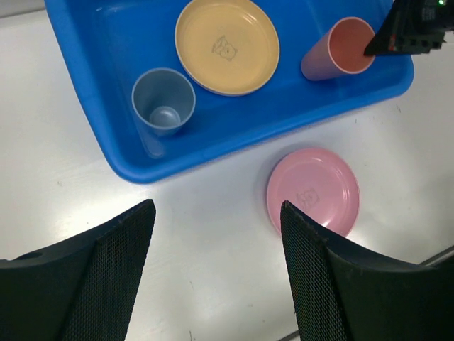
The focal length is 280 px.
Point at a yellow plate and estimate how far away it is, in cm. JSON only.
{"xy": [225, 38], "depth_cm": 53.3}
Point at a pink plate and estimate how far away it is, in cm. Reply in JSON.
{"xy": [311, 177], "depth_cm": 56.2}
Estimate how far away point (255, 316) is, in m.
0.521
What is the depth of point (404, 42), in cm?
37.3
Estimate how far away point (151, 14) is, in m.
0.523
